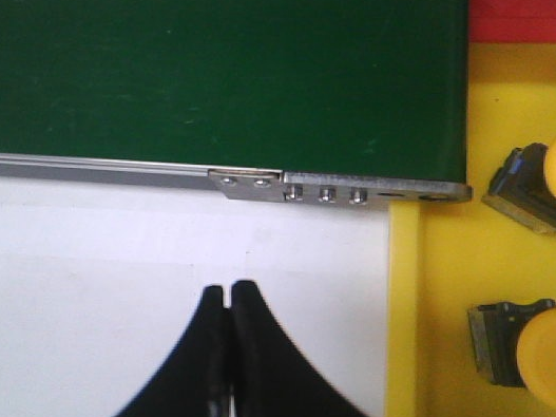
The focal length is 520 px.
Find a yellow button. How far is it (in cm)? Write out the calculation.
Location: (541, 345)
Edge pixels: (541, 313), (541, 399)
Size in pixels = 399 − 313 = 86 px
True size ≈ 3.2 cm
Distance = focal length × true size ÷ size in pixels = 520 × 3.2 ÷ 86 = 19.3 cm
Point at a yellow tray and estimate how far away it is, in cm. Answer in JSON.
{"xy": [459, 256], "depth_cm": 27.6}
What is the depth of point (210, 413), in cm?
6.8
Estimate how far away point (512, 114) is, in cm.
28.6
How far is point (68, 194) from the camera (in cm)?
31.5
